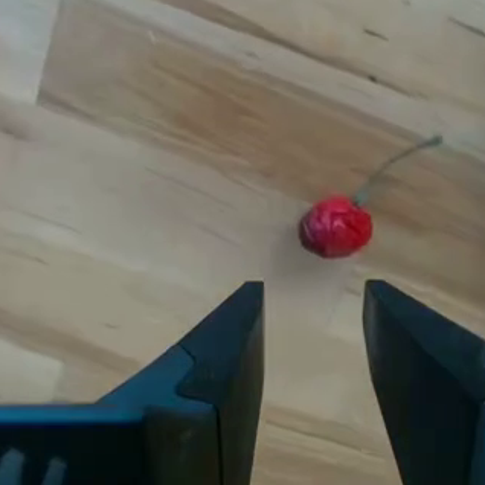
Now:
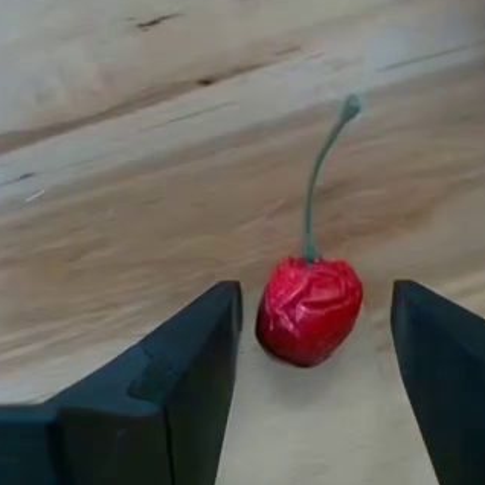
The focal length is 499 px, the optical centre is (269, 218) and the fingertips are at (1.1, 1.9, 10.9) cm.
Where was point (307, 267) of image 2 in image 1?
[351, 205]
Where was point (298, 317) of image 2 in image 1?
[334, 225]
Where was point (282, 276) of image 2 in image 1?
[334, 201]
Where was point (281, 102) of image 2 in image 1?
[398, 117]
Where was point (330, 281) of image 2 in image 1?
[360, 220]
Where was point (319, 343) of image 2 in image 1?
[333, 246]
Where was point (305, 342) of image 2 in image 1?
[327, 240]
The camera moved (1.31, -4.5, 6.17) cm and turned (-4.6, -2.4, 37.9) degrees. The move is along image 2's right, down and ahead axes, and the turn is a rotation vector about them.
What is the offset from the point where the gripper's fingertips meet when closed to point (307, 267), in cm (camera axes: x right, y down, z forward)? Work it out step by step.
In image 1: (351, 205)
Lens distortion: small
Corrected for the turn = (351, 205) rotated by (4.6, 2.4, -37.9) degrees = (333, 112)
Parallax in y = 112 - 267 = -155 px
Pixels from centre = 112 - 218 = -106 px
Depth = (focal length * move down - pixels from centre * move ahead) / parallax = (499 * (-4.5) - (-106) * 6.17) / (-155) = (-2245.5 - (-654.02)) / (-155) = -1591.48 / (-155) = 10.3 cm
Right of the camera = (x - centre x) * depth / focal length = (307 - 269) * 10.3 / 499 = 0.8 cm
Down from the camera = (y - centre y) * depth / focal length = (267 - 218) * 10.3 / 499 = 1.0 cm
Offset = (right, down, depth) - fingertips = (0.8, 1.0, 10.3) - (1.1, 1.9, 10.9) = (-0.3, -0.9, -0.6) cm
Is that point where the fingertips would close? maybe
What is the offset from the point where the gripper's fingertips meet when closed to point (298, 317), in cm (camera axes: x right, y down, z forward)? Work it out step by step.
In image 1: (334, 225)
Lens distortion: small
Corrected for the turn = (334, 225) rotated by (4.6, 2.4, -37.9) degrees = (332, 139)
Parallax in y = 139 - 317 = -178 px
Pixels from centre = 139 - 218 = -79 px
Depth = (focal length * move down - pixels from centre * move ahead) / parallax = (499 * (-4.5) - (-79) * 6.17) / (-178) = (-2245.5 - (-487.43)) / (-178) = -1758.07 / (-178) = 9.9 cm
Right of the camera = (x - centre x) * depth / focal length = (298 - 269) * 9.9 / 499 = 0.6 cm
Down from the camera = (y - centre y) * depth / focal length = (317 - 218) * 9.9 / 499 = 2.0 cm
Offset = (right, down, depth) - fingertips = (0.6, 2.0, 9.9) - (1.1, 1.9, 10.9) = (-0.5, 0.1, -1.0) cm
Is that point where the fingertips would close? yes
